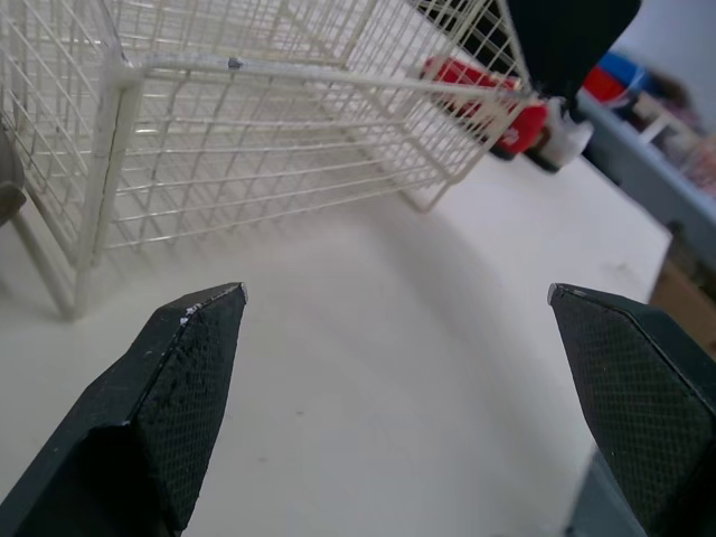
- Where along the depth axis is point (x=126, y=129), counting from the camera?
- Roughly 11.8 cm.
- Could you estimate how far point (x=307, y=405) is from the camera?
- Approximately 18.5 cm.
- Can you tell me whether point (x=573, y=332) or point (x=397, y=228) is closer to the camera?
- Point (x=573, y=332), by the look of it.
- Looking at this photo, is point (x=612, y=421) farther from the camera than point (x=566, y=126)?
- No.
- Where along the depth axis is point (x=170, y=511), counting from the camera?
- Depth: 6.4 cm.
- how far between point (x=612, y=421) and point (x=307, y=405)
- Best guess: 13.0 cm.
